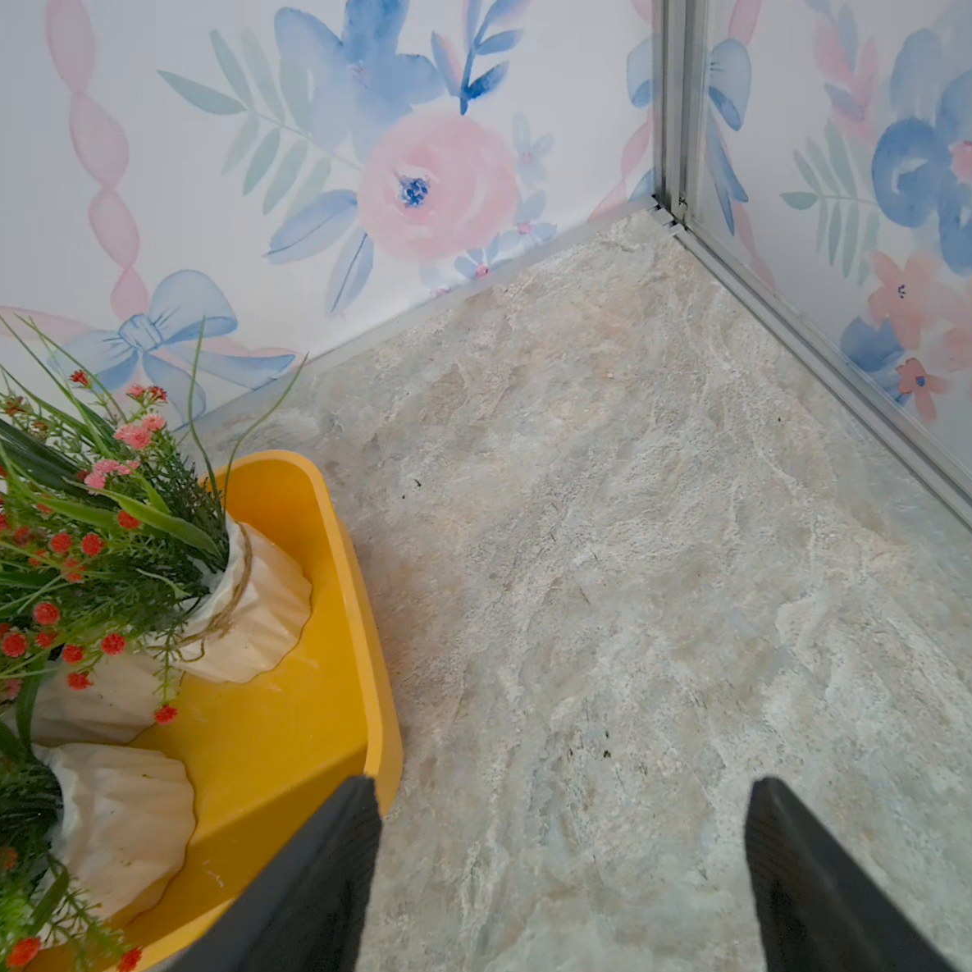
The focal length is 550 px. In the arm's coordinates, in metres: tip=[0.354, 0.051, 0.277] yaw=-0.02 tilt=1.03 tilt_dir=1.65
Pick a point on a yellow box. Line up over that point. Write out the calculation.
Yellow box: at (271, 740)
Going straight down, the gripper lands at: (644, 849)
Error right in the image ≈ -0.248 m
Error up in the image ≈ 0.058 m
Image right, in the arm's axes = (cos(yaw), sin(yaw)) = (cos(-0.02), sin(-0.02)) = (1.000, -0.020)
Image up, in the arm's axes = (-sin(yaw), cos(yaw)) = (0.020, 1.000)
Move = error right × image right + error up × image up = -0.248 × (1.000, -0.020) + 0.058 × (0.020, 1.000) = (-0.247, 0.063) m
New position = tip + move = (0.354, 0.051) + (-0.247, 0.063) = (0.107, 0.114) m
Distance to move = √((-0.247)² + 0.063²) = 0.255 m
Already lined up (within 0.02 m)? 0.255 ≥ 0.02, so no
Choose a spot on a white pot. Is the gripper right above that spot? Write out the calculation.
White pot: at (123, 832)
Going straight down, the gripper lands at: (644, 849)
Error right in the image ≈ -0.283 m
Error up in the image ≈ 0.004 m
Image right, in the arm's axes = (cos(yaw), sin(yaw)) = (cos(-0.02), sin(-0.02)) = (1.000, -0.020)
Image up, in the arm's axes = (-sin(yaw), cos(yaw)) = (0.020, 1.000)
Move = error right × image right + error up × image up = -0.283 × (1.000, -0.020) + 0.004 × (0.020, 1.000) = (-0.283, 0.010) m
New position = tip + move = (0.354, 0.051) + (-0.283, 0.010) = (0.071, 0.061) m
Distance to move = √((-0.283)² + 0.010²) = 0.283 m
Lined up (within 0.02 m)? 0.283 ≥ 0.02, so no
